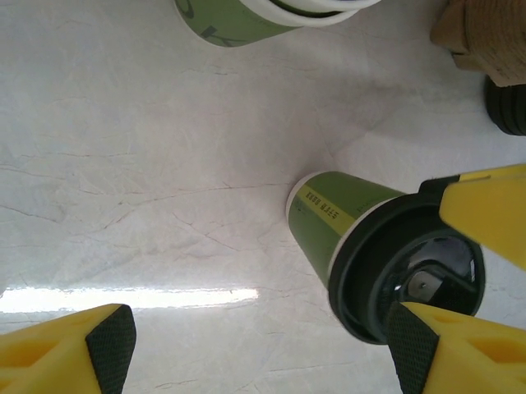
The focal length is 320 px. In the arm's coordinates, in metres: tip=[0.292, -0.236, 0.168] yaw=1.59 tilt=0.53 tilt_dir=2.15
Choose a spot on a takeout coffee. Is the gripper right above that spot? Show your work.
Takeout coffee: at (370, 245)
Where the gripper would land: (164, 214)
Offset right in the image ≈ 0.077 m
Offset up in the image ≈ 0.000 m
Image right, in the arm's axes = (cos(yaw), sin(yaw)) = (cos(1.59), sin(1.59)) = (-0.019, 1.000)
Image up, in the arm's axes = (-sin(yaw), cos(yaw)) = (-1.000, -0.019)
Move = offset right · image right + offset up · image up = 0.077 · (-0.019, 1.000) + 0.000 · (-1.000, -0.019) = (-0.001, 0.077) m
Goal = tip + move = (0.292, -0.236) + (-0.001, 0.077) = (0.291, -0.159) m
Length of the move = √((-0.001)² + 0.077²) = 0.077 m
Lined up (within 0.02 m)? 0.077 ≥ 0.02, so no
